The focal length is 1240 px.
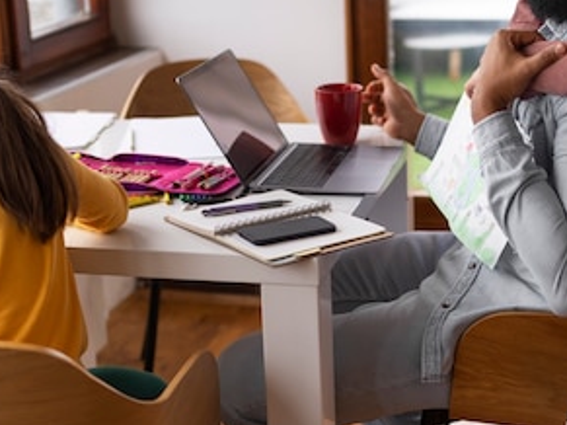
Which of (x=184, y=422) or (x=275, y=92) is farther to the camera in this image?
(x=275, y=92)

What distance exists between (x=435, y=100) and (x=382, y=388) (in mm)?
1886

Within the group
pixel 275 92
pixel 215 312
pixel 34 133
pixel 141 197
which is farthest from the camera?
pixel 215 312

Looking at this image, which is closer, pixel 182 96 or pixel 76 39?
pixel 182 96

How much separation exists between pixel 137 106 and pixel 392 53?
1.00 m

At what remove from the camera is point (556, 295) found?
1.70m

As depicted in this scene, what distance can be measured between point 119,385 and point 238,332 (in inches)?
58.6

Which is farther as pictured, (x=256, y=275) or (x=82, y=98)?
(x=82, y=98)

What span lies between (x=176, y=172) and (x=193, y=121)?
39cm

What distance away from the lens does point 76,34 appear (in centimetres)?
353

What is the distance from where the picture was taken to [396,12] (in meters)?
3.55

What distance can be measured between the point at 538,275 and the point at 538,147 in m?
0.20

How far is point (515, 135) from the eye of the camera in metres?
1.73

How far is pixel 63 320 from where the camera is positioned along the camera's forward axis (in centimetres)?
171

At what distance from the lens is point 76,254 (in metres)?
1.79

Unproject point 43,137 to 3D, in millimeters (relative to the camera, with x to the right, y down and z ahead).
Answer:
(-317, -100, 1654)

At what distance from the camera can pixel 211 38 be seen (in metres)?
3.66

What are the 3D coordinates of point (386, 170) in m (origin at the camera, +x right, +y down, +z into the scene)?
(0.18, -0.07, 2.11)

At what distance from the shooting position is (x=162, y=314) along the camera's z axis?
3507 mm

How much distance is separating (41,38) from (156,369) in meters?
0.95

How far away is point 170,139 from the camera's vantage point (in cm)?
231

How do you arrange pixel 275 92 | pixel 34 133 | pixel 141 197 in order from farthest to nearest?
pixel 275 92 → pixel 141 197 → pixel 34 133

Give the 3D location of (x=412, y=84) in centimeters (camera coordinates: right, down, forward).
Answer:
(38, -37, 363)
